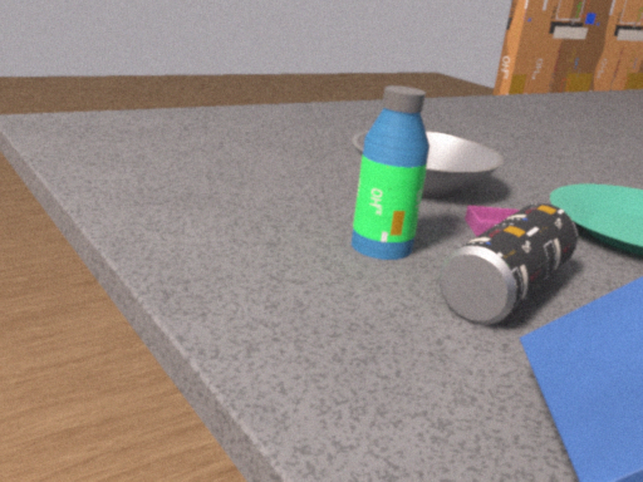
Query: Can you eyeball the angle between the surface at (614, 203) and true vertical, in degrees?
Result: 66
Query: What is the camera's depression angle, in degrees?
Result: 23
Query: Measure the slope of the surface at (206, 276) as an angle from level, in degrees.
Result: 0
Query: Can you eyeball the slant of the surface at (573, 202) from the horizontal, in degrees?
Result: 24
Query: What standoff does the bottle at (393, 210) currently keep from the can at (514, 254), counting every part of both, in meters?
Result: 0.053
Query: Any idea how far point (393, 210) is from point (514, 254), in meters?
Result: 0.106
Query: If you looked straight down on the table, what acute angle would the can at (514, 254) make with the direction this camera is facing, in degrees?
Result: 34
